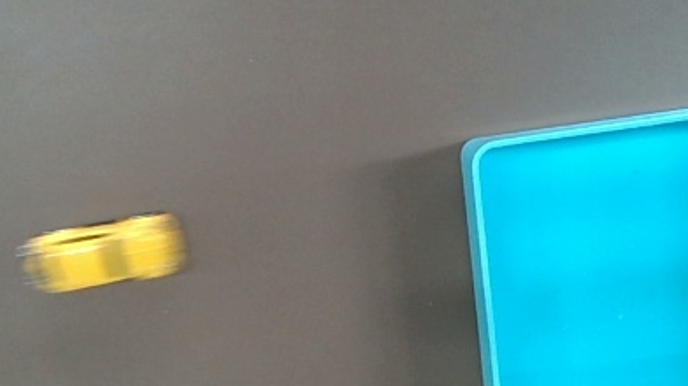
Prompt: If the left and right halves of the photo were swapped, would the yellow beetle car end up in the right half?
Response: yes

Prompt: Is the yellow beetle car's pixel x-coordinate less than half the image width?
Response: yes

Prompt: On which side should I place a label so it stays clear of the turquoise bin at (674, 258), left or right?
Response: left

